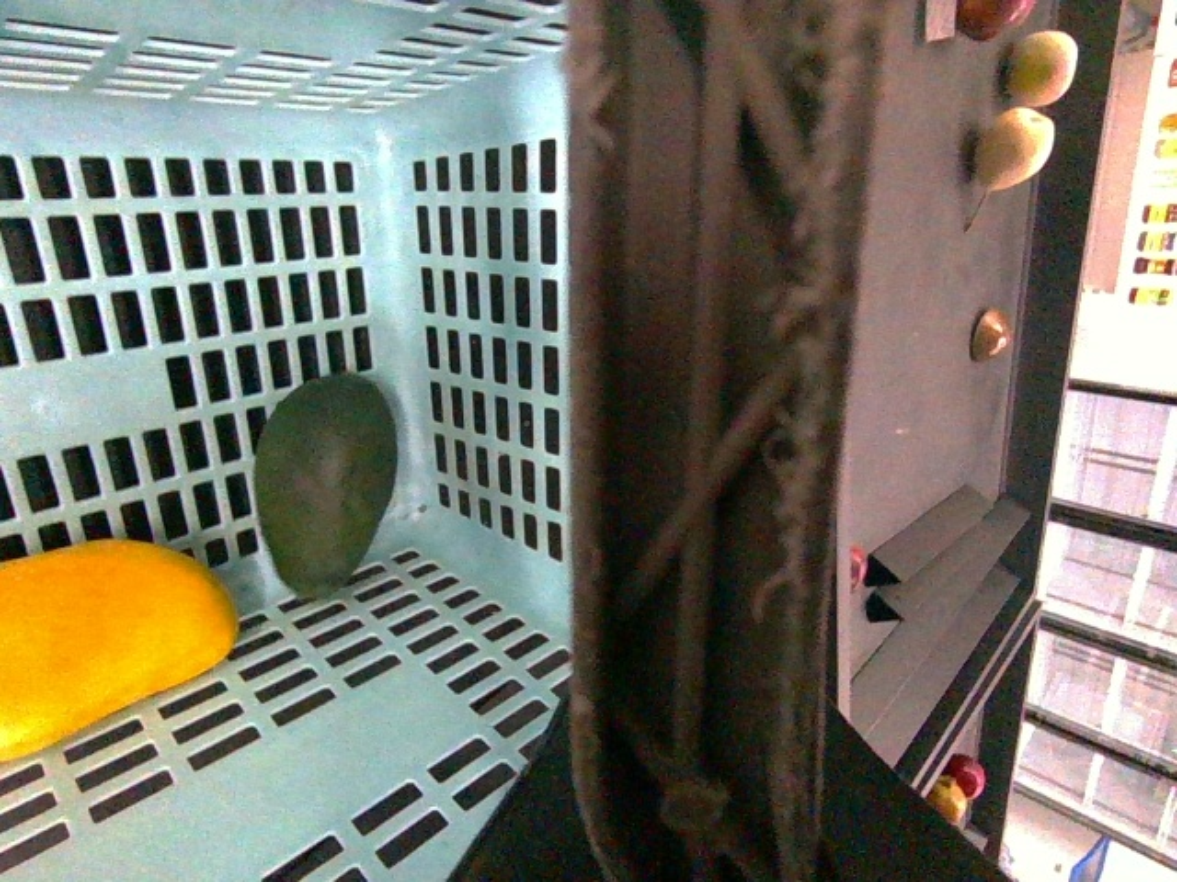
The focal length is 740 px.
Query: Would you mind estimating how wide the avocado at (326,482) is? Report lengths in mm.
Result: 56 millimetres
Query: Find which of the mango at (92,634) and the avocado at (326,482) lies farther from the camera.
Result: The avocado
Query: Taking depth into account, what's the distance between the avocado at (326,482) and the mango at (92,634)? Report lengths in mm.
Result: 97 millimetres
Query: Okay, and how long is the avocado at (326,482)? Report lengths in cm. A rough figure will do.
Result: 10 centimetres
